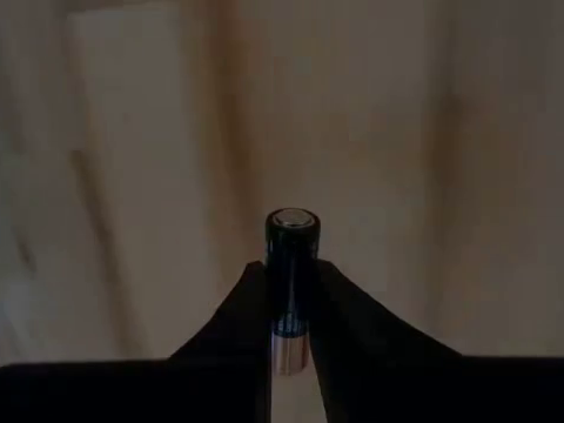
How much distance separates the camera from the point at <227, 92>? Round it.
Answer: 14 centimeters.
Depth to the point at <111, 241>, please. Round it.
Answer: 16 centimeters.
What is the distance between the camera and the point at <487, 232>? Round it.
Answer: 16 centimeters.
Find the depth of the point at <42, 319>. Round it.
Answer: 18 centimeters.
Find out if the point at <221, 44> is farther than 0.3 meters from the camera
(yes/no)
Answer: No.
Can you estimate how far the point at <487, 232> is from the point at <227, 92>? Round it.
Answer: 12 centimeters.
